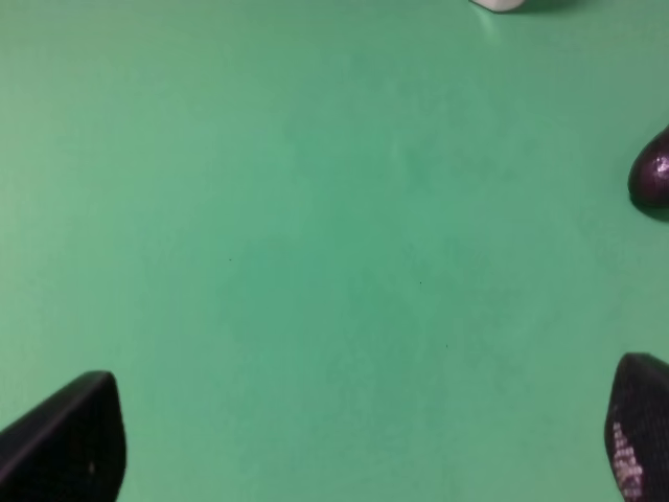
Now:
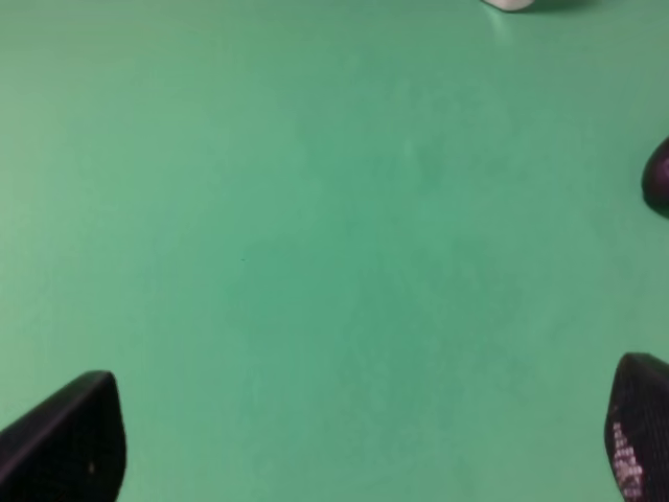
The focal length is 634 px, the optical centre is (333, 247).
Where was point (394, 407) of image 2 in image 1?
[383, 408]
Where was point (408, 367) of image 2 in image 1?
[397, 368]
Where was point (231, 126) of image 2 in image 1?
[220, 125]
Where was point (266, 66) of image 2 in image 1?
[255, 66]
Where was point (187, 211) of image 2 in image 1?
[175, 212]
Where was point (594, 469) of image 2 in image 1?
[582, 469]
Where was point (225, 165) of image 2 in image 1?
[213, 165]
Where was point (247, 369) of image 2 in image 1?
[235, 371]
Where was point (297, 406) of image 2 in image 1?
[286, 407]
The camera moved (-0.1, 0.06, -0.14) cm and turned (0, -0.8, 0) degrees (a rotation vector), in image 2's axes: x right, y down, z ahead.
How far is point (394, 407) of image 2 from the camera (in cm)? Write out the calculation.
Match in image 1: (383, 408)
Lens distortion: small
Corrected for the turn = (383, 408) rotated by (0, 0.8, 0) degrees = (392, 408)
Shift in x = 392 - 394 = -2 px, too small to triangulate
Depth ≈ 34.6 cm
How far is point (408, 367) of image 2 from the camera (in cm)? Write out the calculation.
Match in image 1: (397, 368)
Lens distortion: small
Corrected for the turn = (397, 368) rotated by (0, 0.8, 0) degrees = (406, 368)
Shift in x = 406 - 408 = -2 px, too small to triangulate
Depth ≈ 35.6 cm
